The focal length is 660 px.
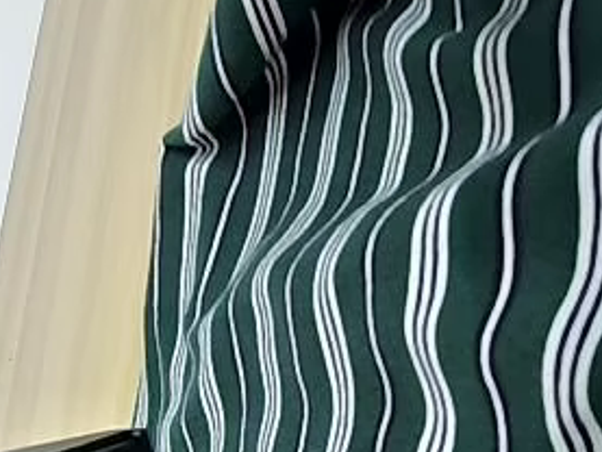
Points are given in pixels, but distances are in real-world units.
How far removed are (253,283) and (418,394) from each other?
9.2 cm

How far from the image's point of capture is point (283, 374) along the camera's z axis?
188 millimetres

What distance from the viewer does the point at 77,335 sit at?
394 mm

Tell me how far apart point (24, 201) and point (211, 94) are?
427 millimetres

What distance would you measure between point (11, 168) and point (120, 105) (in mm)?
361

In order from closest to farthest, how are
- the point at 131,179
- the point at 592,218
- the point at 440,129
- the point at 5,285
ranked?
the point at 592,218, the point at 440,129, the point at 131,179, the point at 5,285

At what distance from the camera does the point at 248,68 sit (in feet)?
0.79

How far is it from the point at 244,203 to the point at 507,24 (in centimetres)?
12.3

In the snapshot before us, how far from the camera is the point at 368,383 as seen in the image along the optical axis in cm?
15.2

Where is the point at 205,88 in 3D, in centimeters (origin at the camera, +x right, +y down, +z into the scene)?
(-3.2, -4.7, 26.1)

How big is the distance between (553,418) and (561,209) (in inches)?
1.45

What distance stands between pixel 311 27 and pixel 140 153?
0.627 feet

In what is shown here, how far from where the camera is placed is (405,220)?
0.15 meters

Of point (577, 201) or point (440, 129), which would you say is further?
point (440, 129)

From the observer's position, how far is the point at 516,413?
11.1cm

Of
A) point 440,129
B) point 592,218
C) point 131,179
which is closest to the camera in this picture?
point 592,218

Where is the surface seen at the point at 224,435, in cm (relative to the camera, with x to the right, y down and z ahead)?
(-2.6, 6.8, 21.1)

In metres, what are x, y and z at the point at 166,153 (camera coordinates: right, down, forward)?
(-0.057, -0.029, 0.315)

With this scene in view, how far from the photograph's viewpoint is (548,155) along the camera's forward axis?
0.393 ft

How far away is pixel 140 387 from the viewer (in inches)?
11.64

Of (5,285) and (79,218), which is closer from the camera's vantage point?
(79,218)

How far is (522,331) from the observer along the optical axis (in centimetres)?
11.4
